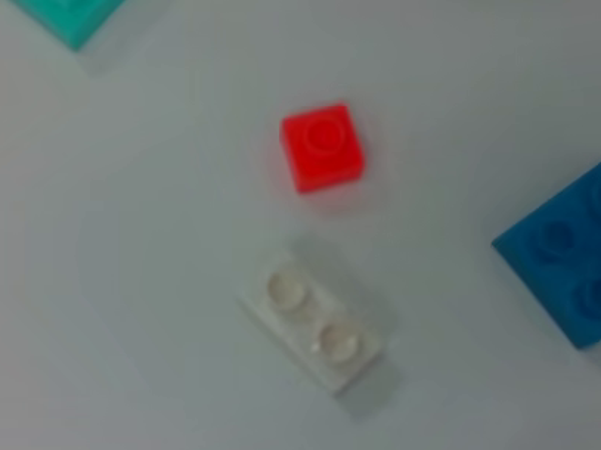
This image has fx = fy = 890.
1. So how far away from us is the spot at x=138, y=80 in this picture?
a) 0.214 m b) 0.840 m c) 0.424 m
a)
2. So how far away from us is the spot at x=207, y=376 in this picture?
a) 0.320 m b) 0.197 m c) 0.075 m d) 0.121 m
b)
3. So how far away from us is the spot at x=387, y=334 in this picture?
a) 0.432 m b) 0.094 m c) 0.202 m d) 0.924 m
c)
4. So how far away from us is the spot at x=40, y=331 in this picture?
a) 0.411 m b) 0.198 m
b)
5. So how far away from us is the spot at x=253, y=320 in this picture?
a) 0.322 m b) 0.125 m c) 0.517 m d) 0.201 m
d)
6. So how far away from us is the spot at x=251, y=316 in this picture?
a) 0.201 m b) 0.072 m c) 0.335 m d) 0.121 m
a)
